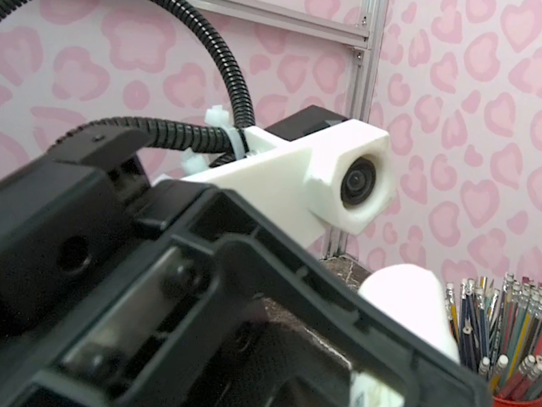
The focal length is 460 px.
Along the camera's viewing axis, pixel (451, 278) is 73 centimetres out.
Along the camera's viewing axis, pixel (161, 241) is 11 centimetres out.
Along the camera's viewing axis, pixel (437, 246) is 75 centimetres out.
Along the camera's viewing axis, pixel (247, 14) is 70 centimetres out.
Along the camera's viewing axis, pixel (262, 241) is 12 centimetres out.
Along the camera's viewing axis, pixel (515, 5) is 60 centimetres out.
